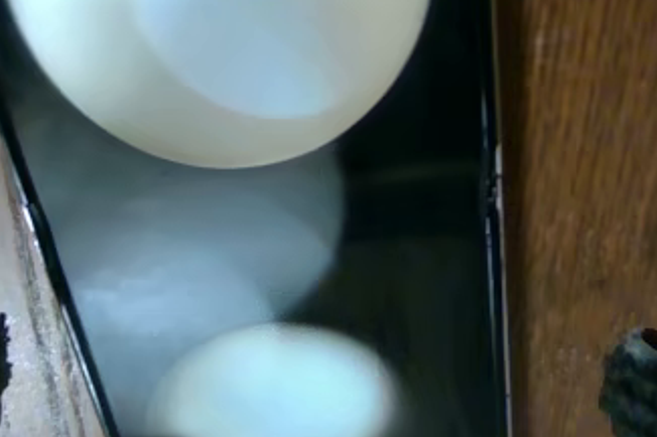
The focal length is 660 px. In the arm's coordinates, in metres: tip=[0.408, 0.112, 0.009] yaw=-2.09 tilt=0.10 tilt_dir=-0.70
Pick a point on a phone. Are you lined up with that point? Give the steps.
Phone: pixel (333, 244)
Where the gripper would land: (312, 304)
Offset right in the picture ≈ 0.003 m
Offset up in the picture ≈ 0.011 m
Picture right, in the arm's axes = (cos(yaw), sin(yaw)) = (cos(-2.09), sin(-2.09)) = (-0.496, -0.868)
Picture up, in the arm's axes = (-sin(yaw), cos(yaw)) = (0.868, -0.496)
Move = offset right · picture right + offset up · picture up = 0.003 · (-0.496, -0.868) + 0.011 · (0.868, -0.496) = (0.008, -0.008) m
Target = tip + move = (0.408, 0.112) + (0.008, -0.008) = (0.416, 0.104) m
Length of the move = √(0.008² + (-0.008)²) = 0.011 m
Lined up (within 0.02 m)? 0.011 < 0.02, so yes
